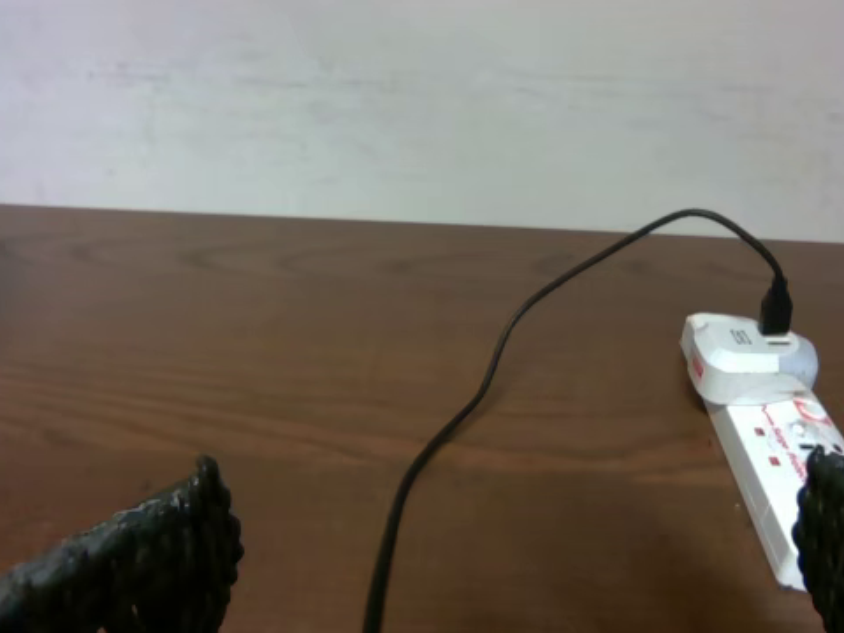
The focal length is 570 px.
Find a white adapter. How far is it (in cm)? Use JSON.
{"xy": [751, 370], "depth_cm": 32.1}
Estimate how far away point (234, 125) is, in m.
0.575
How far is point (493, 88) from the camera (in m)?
0.549
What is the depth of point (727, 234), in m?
0.600
